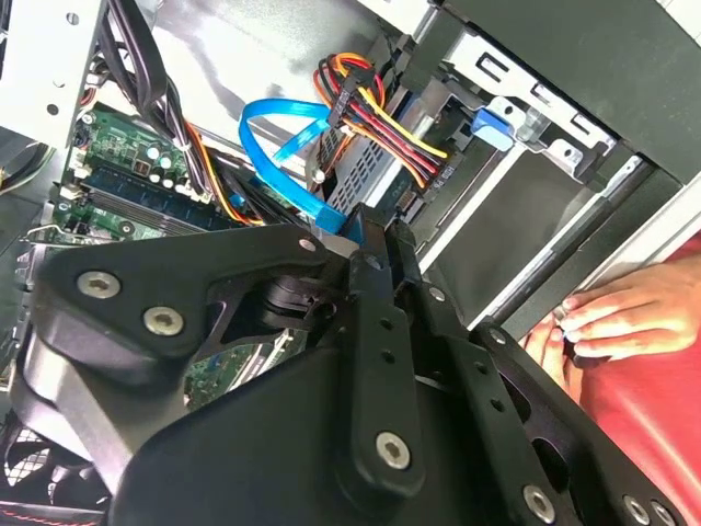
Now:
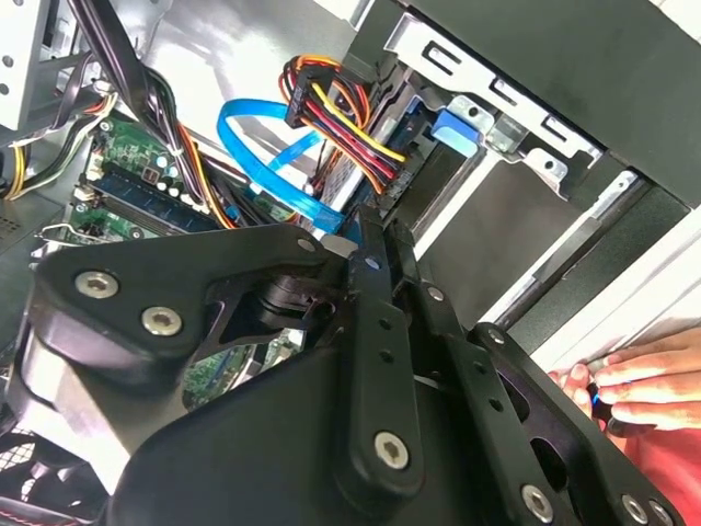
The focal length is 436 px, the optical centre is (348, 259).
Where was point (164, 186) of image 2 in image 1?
[158, 178]
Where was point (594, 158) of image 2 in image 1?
[609, 147]
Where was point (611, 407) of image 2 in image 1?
[575, 345]
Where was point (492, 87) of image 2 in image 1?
[533, 91]
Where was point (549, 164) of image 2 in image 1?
[567, 152]
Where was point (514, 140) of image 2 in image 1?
[535, 131]
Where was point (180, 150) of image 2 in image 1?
[188, 145]
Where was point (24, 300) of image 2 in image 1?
[8, 307]
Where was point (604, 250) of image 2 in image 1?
[612, 224]
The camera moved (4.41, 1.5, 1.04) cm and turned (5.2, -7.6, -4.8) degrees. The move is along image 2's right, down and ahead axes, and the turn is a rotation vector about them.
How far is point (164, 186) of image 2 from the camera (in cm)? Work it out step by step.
Match in image 1: (158, 178)
Lens distortion: small
Corrected for the turn = (158, 178) rotated by (-5.2, 7.6, 4.8) degrees = (231, 209)
Shift in x = 231 - 164 = 67 px
Pixels from centre = 231 - 348 = -117 px
Depth = (focal length × move right - pixels from centre × move ahead) / shift = (436 × 4.41 - (-117) × 1.04) / 67 = (1922.76 - (-121.68)) / 67 = 2044.44 / 67 = 30.5 cm
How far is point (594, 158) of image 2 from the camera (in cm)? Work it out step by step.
Match in image 1: (609, 147)
Lens distortion: small
Corrected for the turn = (609, 147) rotated by (-5.2, 7.6, 4.8) degrees = (697, 206)
Shift in x = 697 - 594 = 103 px
Pixels from centre = 697 - 348 = 349 px
Depth = (focal length × move right - pixels from centre × move ahead) / shift = (436 × 4.41 - 349 × 1.04) / 103 = (1922.76 - 362.96) / 103 = 1559.8 / 103 = 15.1 cm
